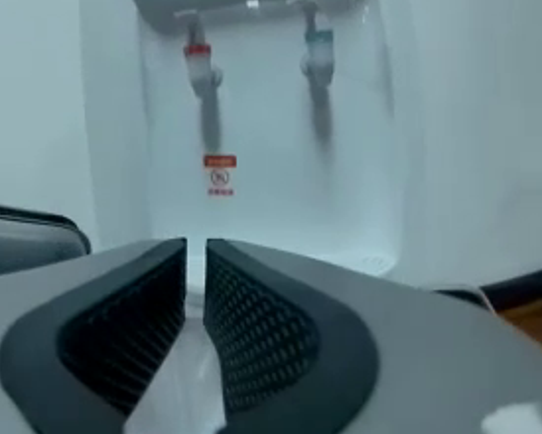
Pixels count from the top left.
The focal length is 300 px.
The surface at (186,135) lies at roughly 29.1cm from the camera.
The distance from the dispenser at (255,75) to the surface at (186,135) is 9.5cm.
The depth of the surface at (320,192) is 31.0cm.
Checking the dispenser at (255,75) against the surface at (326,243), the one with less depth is the dispenser at (255,75).
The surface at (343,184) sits 30.6cm from the camera.
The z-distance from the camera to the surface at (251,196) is 31.4cm.
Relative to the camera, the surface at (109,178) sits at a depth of 53.3cm.
